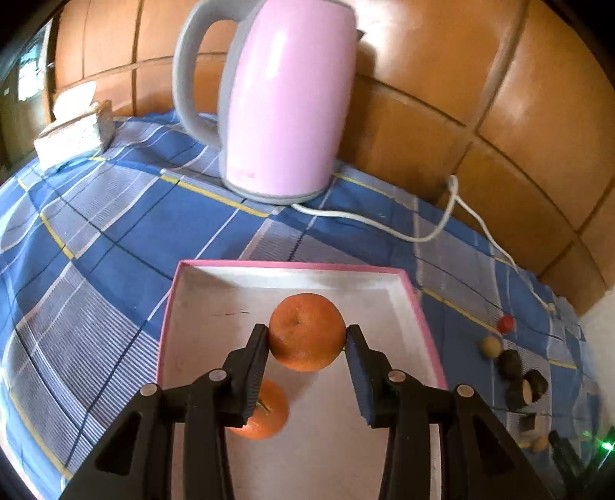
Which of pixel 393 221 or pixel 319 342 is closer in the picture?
pixel 319 342

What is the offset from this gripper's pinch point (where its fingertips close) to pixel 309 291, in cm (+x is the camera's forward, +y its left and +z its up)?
(6.7, -0.3, 1.5)

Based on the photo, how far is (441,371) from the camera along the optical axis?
0.478 feet

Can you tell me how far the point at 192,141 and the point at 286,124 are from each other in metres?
0.243

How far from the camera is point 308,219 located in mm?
258

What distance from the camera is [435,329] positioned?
0.209 m

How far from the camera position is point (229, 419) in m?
0.061

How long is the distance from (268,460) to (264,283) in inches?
5.24

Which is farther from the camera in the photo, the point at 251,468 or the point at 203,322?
the point at 203,322

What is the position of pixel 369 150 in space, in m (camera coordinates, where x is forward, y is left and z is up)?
(0.365, -0.112, 0.205)

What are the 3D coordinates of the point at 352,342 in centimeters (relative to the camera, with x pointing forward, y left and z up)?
(9.9, -2.1, -3.2)

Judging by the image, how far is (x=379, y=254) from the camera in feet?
0.819

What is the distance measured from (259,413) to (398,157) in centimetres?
41.1

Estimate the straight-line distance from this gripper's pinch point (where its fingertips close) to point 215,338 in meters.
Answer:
0.071

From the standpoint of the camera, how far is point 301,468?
0.365 feet

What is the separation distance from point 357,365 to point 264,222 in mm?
183

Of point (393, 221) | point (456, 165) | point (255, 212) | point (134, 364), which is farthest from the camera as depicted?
point (456, 165)

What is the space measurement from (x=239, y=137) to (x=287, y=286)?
0.158 metres

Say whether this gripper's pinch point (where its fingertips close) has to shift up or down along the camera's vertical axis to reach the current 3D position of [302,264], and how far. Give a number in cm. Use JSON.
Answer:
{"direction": "up", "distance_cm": 3.7}

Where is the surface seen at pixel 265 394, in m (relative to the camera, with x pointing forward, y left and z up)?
(0.111, 0.021, -0.067)

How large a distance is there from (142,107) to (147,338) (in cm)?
63.5

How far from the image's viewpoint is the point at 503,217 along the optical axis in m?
0.339

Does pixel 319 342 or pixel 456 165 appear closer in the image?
pixel 319 342

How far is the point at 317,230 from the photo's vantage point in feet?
0.821

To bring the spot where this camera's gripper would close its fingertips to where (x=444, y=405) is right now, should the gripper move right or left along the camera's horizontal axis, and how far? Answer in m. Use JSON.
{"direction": "right", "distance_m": 0.048}

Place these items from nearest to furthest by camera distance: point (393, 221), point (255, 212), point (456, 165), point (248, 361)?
point (248, 361) → point (255, 212) → point (393, 221) → point (456, 165)

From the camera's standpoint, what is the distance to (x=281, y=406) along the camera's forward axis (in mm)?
112
